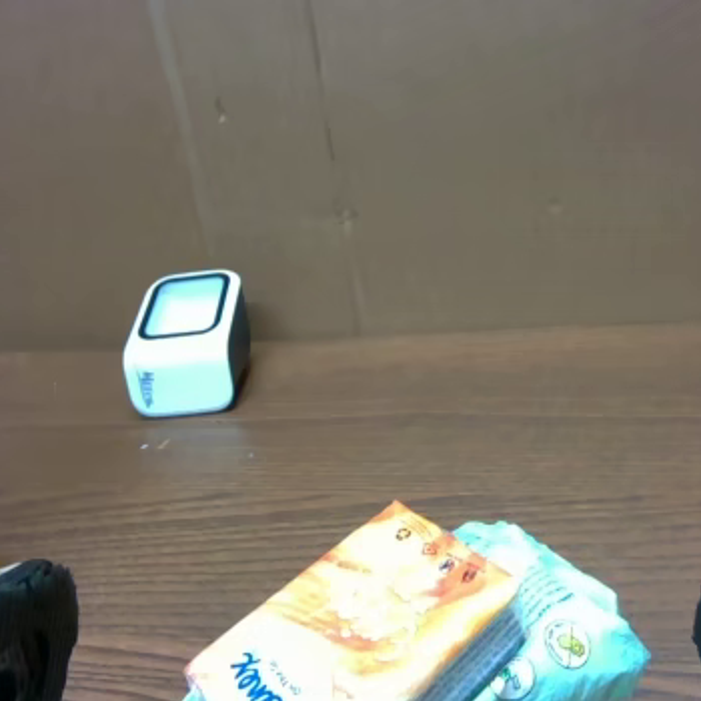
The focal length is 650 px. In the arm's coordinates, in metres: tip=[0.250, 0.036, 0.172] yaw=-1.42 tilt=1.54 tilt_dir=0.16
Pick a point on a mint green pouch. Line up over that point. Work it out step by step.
Mint green pouch: pixel (575, 671)
Going straight down, the gripper lands: below the picture
Offset right in the picture: about 0.038 m
Offset up in the picture: about 0.046 m
Picture right, in the arm's axes = (cos(yaw), sin(yaw)) = (cos(-1.42), sin(-1.42)) = (0.150, -0.989)
Picture up, in the arm's axes = (-sin(yaw), cos(yaw)) = (0.989, 0.150)
Move = offset right * picture right + offset up * picture up = 0.038 * (0.150, -0.989) + 0.046 * (0.989, 0.150) = (0.051, -0.031) m
New position = tip + move = (0.250, 0.036) + (0.051, -0.031) = (0.301, 0.005) m
Distance to move = sqrt(0.051^2 + (-0.031)^2) = 0.060 m
Already lined up (within 0.02 m)? 0.060 >= 0.02, so no
